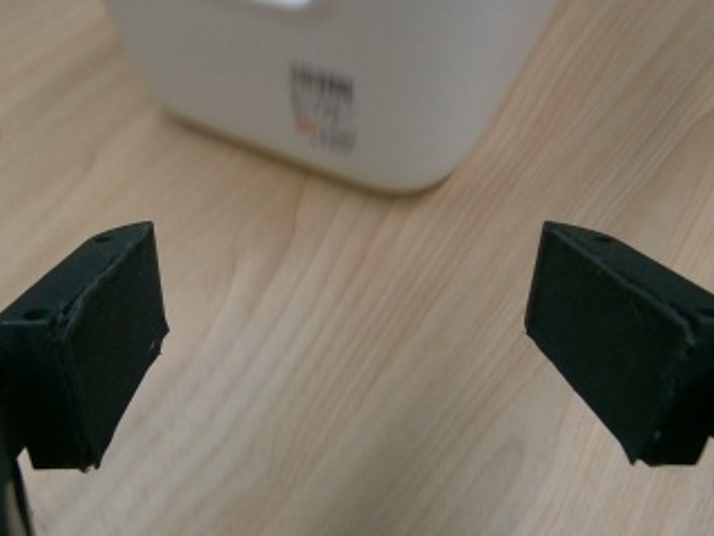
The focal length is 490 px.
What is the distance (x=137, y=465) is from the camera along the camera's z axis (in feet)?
0.53

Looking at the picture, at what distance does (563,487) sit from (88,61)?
1.062ft

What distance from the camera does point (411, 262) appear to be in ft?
0.66

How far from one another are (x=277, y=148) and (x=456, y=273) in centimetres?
9.6

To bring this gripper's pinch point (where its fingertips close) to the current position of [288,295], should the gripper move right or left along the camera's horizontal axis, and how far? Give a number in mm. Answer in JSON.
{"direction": "left", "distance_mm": 23}

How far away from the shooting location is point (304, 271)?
0.20m

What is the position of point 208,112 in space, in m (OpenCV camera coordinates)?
(-0.069, -0.072, 0.220)

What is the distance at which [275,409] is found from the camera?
0.17m

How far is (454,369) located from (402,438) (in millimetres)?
31

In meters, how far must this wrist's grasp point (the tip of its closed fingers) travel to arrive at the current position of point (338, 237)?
0.10

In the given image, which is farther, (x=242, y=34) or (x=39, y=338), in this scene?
(x=242, y=34)

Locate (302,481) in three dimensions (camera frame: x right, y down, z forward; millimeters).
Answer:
(-18, 71, 159)

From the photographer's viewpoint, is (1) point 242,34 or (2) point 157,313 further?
(1) point 242,34

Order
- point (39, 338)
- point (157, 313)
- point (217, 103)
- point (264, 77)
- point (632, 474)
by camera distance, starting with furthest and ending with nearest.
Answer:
point (217, 103) → point (264, 77) → point (632, 474) → point (157, 313) → point (39, 338)

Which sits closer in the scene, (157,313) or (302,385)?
(157,313)

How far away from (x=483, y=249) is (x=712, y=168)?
0.370 feet

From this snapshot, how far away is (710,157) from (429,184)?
5.03 inches

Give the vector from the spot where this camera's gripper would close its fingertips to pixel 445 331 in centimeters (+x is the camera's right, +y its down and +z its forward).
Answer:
(3.7, 2.9, 7.9)

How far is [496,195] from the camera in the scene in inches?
8.63

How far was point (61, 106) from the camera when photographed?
0.848 feet

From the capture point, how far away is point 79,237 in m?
0.21

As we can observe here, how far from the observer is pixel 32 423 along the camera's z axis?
0.07 meters

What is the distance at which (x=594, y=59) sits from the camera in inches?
10.55

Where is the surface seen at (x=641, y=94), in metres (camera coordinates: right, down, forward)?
(0.141, -0.086, 0.252)

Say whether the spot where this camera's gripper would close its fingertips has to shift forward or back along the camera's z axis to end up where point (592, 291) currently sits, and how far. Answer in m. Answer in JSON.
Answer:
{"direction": "back", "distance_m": 0.020}

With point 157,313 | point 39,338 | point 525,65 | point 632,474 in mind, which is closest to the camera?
point 39,338

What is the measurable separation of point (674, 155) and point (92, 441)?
0.26m
